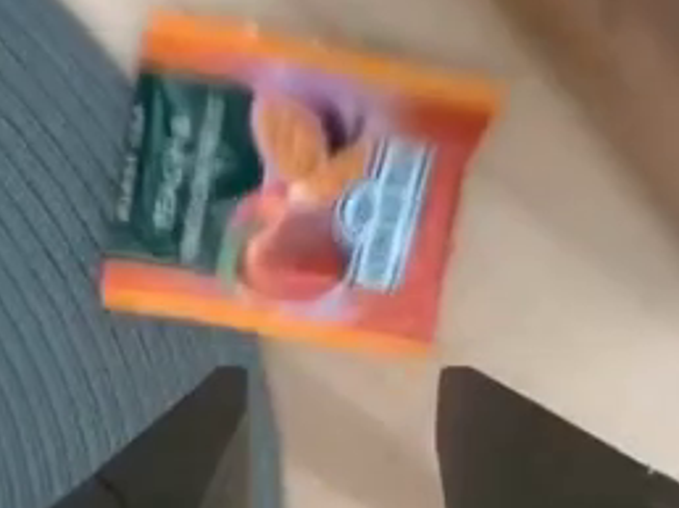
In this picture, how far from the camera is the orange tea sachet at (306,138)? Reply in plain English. Measured from the camera, the orange tea sachet at (306,138) is 183 mm away.
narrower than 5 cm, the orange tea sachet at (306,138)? No
